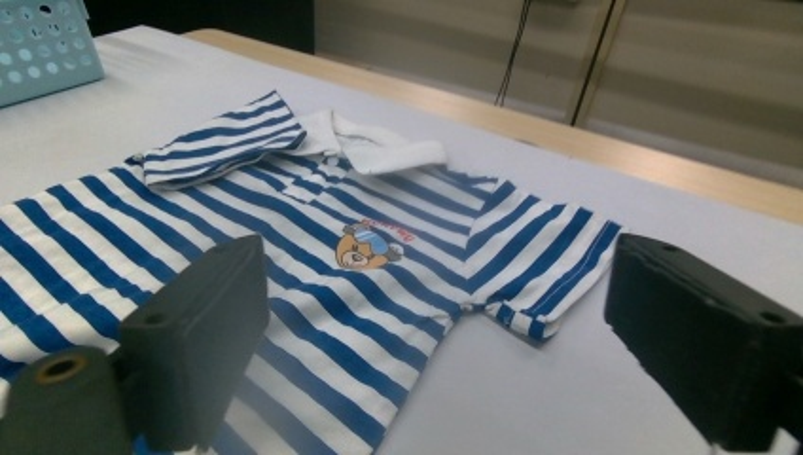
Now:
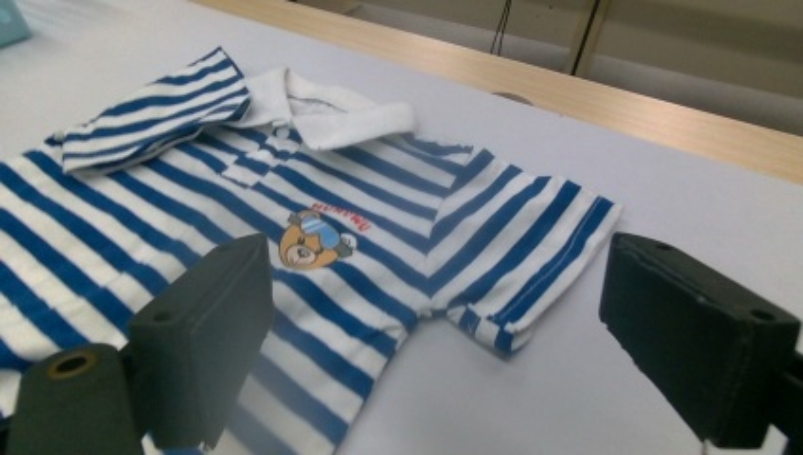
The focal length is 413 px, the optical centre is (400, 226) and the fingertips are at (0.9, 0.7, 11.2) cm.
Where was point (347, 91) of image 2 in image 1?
[385, 131]
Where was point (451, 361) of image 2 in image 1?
[491, 346]
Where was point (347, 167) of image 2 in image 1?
[389, 191]
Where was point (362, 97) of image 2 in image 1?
[398, 136]
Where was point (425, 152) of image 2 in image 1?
[457, 181]
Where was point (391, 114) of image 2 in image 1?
[426, 149]
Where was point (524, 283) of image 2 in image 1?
[549, 286]
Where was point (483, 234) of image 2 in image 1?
[512, 247]
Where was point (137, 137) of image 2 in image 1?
[207, 159]
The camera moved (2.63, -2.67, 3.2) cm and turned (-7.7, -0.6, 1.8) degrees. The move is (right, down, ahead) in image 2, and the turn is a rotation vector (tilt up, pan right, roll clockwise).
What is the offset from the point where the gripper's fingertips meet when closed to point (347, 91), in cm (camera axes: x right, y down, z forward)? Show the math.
Match in image 1: (385, 131)
Lens distortion: small
Without the rotation = (385, 131) rotated by (7.7, 0.6, -1.8) degrees = (385, 71)
Disparity in x = 385 - 347 = 38 px
Pixels from centre = 385 - 400 = -15 px
Depth = (focal length × move right - pixels from centre × move ahead) / disparity = (413 × 2.63 - (-15) × 3.2) / 38 = (1086.19 - (-48)) / 38 = 1134.19 / 38 = 29.8 cm
Right of the camera = (x - centre x) × depth / focal length = (347 - 400) × 29.8 / 413 = -3.8 cm
Down from the camera = (y - centre y) × depth / focal length = (91 - 226) × 29.8 / 413 = -9.7 cm
From the fingertips = (right, down, depth) - fingertips = (-3.8, -9.7, 29.8) - (0.9, 0.7, 11.2) = (-4.7, -10.4, 18.6) cm
Between the fingers? no
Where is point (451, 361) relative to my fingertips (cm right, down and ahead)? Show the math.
Match in image 1: (491, 346)
Lens distortion: small
Without the rotation = (491, 346) rotated by (7.7, 0.6, -1.8) degrees = (496, 285)
Disparity in y = 285 - 361 = -76 px
Pixels from centre = 285 - 226 = 59 px
Depth = (focal length × move down - pixels from centre × move ahead) / disparity = (413 × (-2.67) - 59 × 3.2) / (-76) = (-1102.71 - 188.8) / (-76) = -1291.51 / (-76) = 17.0 cm
Right of the camera = (x - centre x) × depth / focal length = (451 - 400) × 17.0 / 413 = 2.1 cm
Down from the camera = (y - centre y) × depth / focal length = (361 - 226) × 17.0 / 413 = 5.6 cm
From the fingertips = (right, down, depth) - fingertips = (2.1, 5.6, 17.0) - (0.9, 0.7, 11.2) = (1.2, 4.9, 5.8) cm
Between the fingers? no
